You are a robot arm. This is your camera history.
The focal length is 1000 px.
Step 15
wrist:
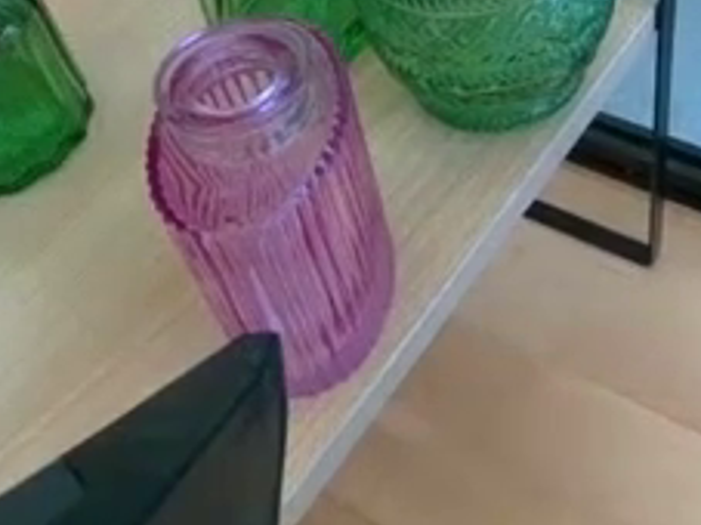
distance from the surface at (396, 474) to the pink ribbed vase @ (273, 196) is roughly two hundred thirteen millimetres
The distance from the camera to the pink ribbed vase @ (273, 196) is two hundred nine millimetres.
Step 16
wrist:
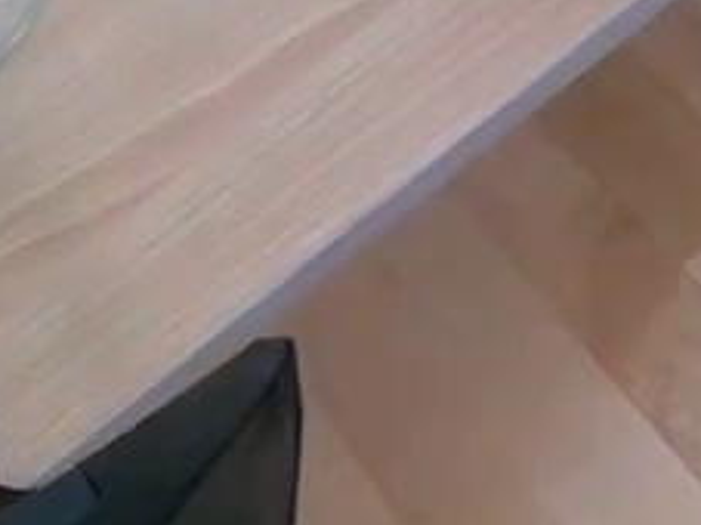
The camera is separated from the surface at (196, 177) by two hundred seventy-eight millimetres.
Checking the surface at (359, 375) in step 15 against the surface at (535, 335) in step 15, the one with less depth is the surface at (359, 375) in step 15.
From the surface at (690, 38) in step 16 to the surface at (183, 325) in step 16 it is two hundred fifty-five millimetres.
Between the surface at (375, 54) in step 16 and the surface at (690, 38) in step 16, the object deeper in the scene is the surface at (690, 38) in step 16.
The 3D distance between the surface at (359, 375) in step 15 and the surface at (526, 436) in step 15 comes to one hundred fifty-nine millimetres.
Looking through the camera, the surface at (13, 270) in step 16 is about two hundred eighty-nine millimetres away.
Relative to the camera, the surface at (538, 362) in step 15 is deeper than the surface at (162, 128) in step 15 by one hundred ninety-six millimetres.
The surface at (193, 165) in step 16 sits two hundred eighty millimetres from the camera.
